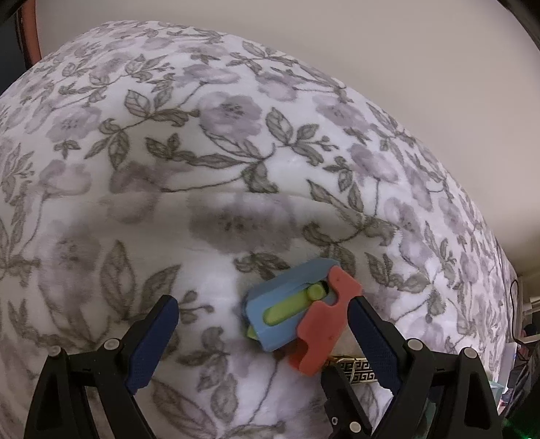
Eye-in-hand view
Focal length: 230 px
### Guess how far the spot at pixel x=233, y=144 is from the lens. Measure in centimetres. Digits only.
18

### Let me check the distance from the spot at pixel x=386, y=150 to the spot at pixel x=233, y=144. Measure in centimetres. Digits only.
19

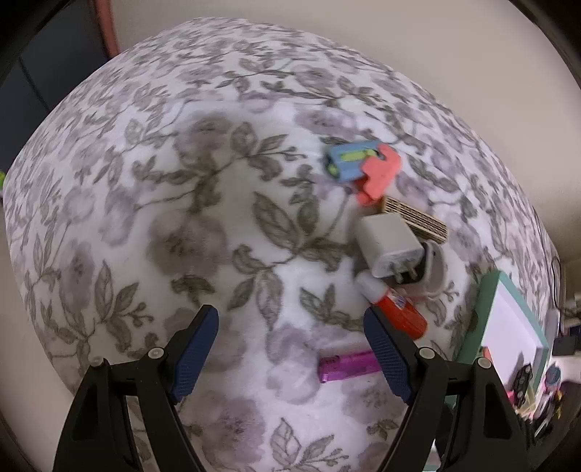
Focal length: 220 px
### Guess how far the spot at pixel x=151, y=177 is from the lens. Measure in centimetres. Digits only.
18

### Let me check the distance from the spot at pixel x=151, y=177 to the spot at pixel x=109, y=272. Measure in centimetres. Digits only.
10

